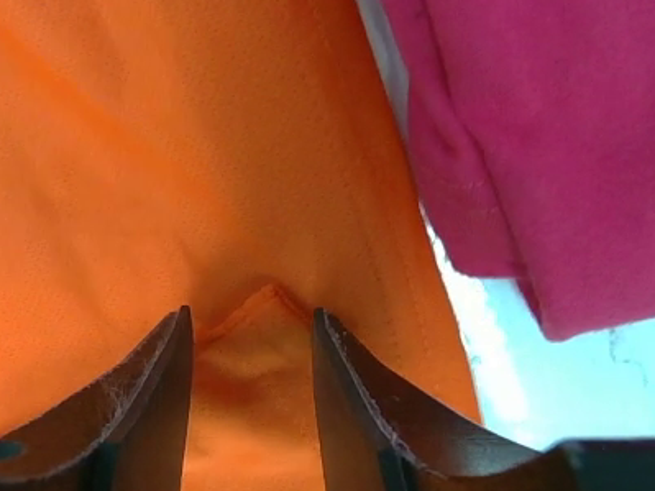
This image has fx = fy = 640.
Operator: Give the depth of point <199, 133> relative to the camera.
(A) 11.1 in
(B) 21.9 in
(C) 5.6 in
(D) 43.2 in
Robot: C
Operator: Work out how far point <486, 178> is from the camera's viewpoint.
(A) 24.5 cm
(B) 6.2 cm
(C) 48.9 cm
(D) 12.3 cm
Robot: D
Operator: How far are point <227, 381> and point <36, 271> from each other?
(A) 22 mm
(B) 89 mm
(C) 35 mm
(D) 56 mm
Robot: D
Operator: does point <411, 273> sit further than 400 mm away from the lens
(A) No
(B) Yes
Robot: A
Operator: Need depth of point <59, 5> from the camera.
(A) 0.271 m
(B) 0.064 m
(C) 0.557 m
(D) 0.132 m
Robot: D
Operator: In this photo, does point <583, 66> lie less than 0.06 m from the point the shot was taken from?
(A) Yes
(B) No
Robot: B
